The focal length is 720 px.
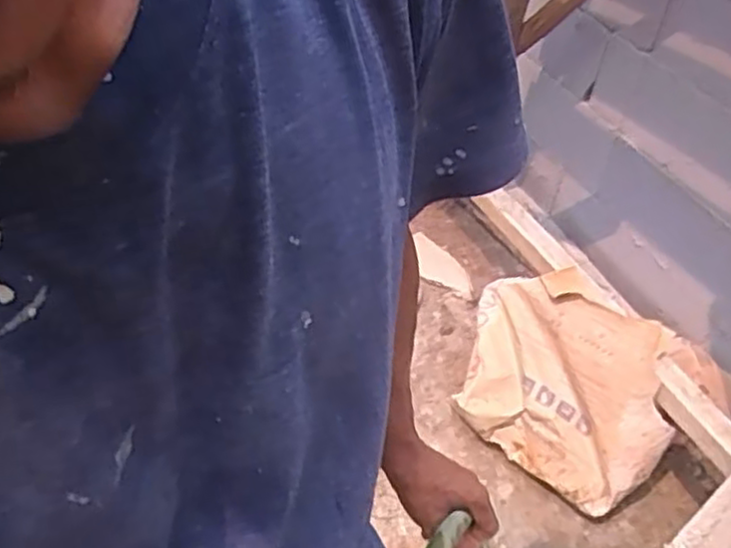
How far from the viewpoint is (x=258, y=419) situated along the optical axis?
0.264 meters

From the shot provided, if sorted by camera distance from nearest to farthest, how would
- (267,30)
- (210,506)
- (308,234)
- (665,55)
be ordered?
(267,30) → (308,234) → (210,506) → (665,55)

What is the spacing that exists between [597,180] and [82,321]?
66.77 inches

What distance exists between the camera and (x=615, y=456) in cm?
129.1

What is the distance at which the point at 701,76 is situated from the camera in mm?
1405

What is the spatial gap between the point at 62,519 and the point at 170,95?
137 mm

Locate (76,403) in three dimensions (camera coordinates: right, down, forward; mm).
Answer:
(-87, 39, 214)

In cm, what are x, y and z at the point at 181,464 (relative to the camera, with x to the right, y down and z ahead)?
(-7.2, 7.4, 27.6)

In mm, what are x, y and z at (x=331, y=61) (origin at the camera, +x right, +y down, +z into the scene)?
(-12, -74, 249)

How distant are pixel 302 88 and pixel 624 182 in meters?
1.577

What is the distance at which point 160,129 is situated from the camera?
0.200 metres

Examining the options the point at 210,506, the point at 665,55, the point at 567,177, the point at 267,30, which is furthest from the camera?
the point at 567,177

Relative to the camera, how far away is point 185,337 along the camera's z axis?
0.788ft

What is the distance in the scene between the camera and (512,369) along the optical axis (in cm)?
144.2

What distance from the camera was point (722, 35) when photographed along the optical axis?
1337 millimetres

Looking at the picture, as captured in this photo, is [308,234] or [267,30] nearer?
[267,30]

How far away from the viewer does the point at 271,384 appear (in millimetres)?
264

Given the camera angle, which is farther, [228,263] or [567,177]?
[567,177]

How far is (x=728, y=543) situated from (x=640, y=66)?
0.984 meters

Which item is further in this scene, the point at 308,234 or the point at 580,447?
the point at 580,447

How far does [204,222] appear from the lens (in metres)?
0.224

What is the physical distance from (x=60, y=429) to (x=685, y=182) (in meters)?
1.509

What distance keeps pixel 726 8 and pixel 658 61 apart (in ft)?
0.611
